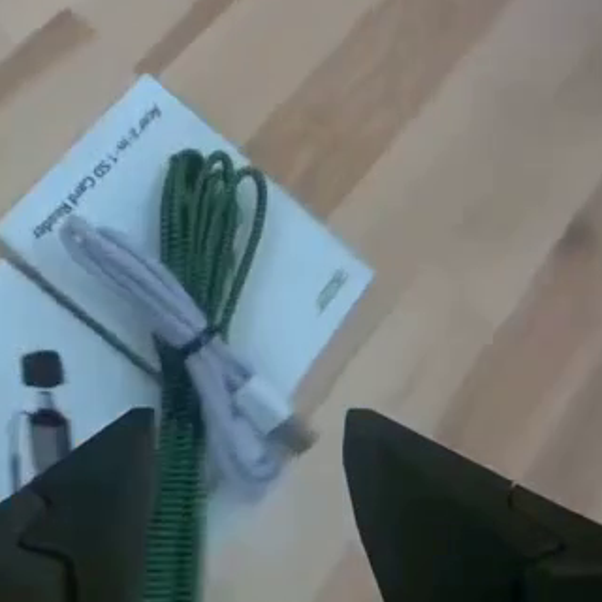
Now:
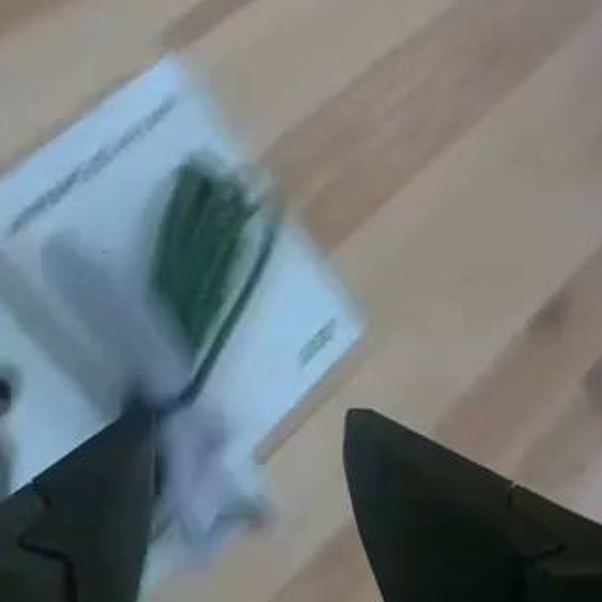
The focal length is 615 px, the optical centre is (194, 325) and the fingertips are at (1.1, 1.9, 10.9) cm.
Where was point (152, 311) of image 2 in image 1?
[165, 279]
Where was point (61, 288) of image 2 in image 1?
[84, 274]
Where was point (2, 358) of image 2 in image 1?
[46, 338]
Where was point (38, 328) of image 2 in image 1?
[72, 308]
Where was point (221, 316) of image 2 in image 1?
[230, 275]
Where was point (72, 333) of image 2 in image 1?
[103, 309]
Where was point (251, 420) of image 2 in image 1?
[281, 362]
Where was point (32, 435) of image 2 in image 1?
[82, 400]
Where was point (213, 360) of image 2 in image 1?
[232, 310]
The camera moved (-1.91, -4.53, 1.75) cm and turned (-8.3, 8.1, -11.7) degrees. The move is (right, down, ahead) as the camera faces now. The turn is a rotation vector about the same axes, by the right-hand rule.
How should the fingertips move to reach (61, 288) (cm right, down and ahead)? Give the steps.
Same point in image 1: (84, 274)
Lens distortion: small
Corrected for the turn = (84, 274) rotated by (8.3, -8.1, 11.7) degrees = (11, 147)
Shift in y = 147 − 288 = -141 px
Pixels from centre = 147 − 325 = -178 px
Depth = (focal length × move down − pixels from centre × move ahead) / shift = (615 × (-4.53) − (-178) × 1.75) / (-141) = (-2785.95 − (-311.5)) / (-141) = -2474.45 / (-141) = 17.5 cm
Right of the camera = (x − centre x) × depth / focal length = (61 − 194) × 17.5 / 615 = -3.8 cm
Down from the camera = (y − centre y) × depth / focal length = (288 − 325) × 17.5 / 615 = -1.1 cm
Offset = (right, down, depth) − fingertips = (-3.8, -1.1, 17.5) − (1.1, 1.9, 10.9) = (-4.9, -3.0, 6.6) cm
Would closing now pinch that exact spot? no
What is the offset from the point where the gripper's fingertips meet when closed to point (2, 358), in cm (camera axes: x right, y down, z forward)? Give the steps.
Same point in image 1: (46, 338)
Lens distortion: small
Corrected for the turn = (46, 338) rotated by (8.3, -8.1, 11.7) degrees = (-42, 206)
Shift in y = 206 − 358 = -152 px
Pixels from centre = 206 − 325 = -119 px
Depth = (focal length × move down − pixels from centre × move ahead) / shift = (615 × (-4.53) − (-119) × 1.75) / (-152) = (-2785.95 − (-208.25)) / (-152) = -2577.7 / (-152) = 17.0 cm
Right of the camera = (x − centre x) × depth / focal length = (2 − 194) × 17.0 / 615 = -5.3 cm
Down from the camera = (y − centre y) × depth / focal length = (358 − 325) × 17.0 / 615 = 0.9 cm
Offset = (right, down, depth) − fingertips = (-5.3, 0.9, 17.0) − (1.1, 1.9, 10.9) = (-6.4, -1.0, 6.1) cm
Would closing now pinch that exact spot? no
